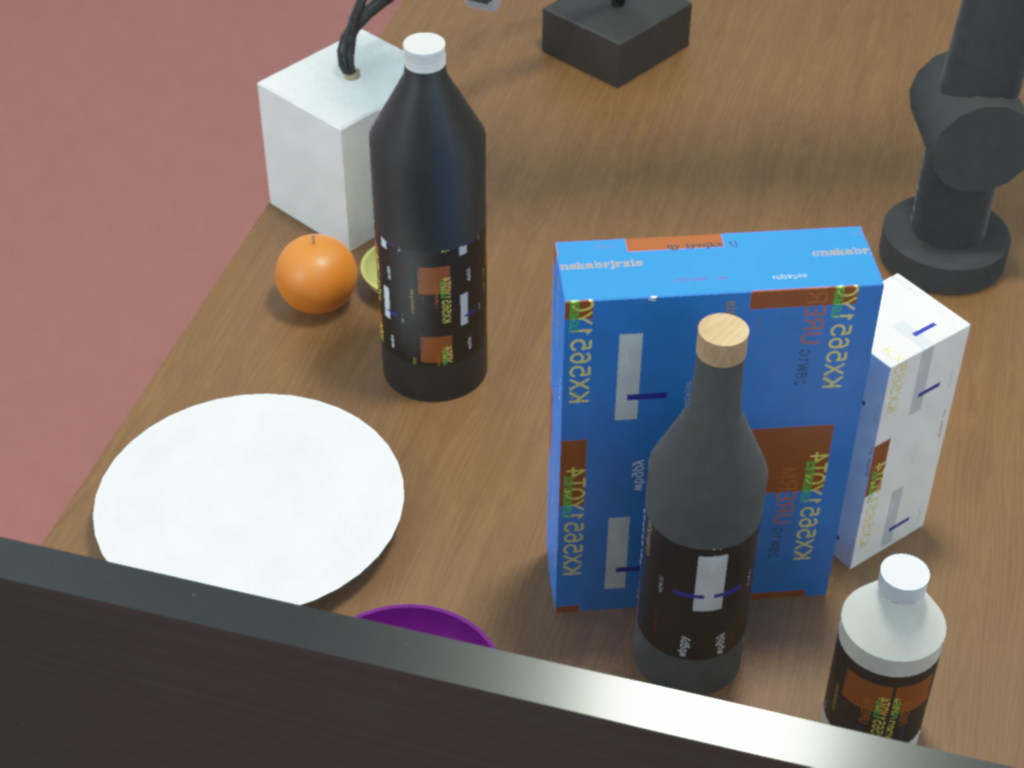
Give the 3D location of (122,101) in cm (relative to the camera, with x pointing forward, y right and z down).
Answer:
(287.2, -64.8, -47.0)

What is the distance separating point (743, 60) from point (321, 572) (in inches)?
32.50

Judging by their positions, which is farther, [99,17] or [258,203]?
[99,17]

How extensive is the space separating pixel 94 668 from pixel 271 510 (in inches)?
24.20

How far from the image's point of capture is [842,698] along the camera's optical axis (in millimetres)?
1134

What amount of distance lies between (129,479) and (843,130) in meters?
0.806

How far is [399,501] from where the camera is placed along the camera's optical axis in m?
1.306

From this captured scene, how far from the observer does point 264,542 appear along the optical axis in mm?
1298

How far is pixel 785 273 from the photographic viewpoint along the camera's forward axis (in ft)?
3.540

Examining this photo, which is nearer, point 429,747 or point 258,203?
point 429,747

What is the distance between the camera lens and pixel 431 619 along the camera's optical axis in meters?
1.202

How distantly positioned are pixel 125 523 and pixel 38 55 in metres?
1.884

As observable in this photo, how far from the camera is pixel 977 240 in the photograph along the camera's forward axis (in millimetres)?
1520

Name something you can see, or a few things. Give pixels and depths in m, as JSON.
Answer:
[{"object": "box", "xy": [646, 385], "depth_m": 1.110}]

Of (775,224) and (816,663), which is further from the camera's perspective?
(775,224)

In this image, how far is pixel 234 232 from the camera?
2.605 meters

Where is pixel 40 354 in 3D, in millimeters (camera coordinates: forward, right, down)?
(2395, -654, -41)

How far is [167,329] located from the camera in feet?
7.992
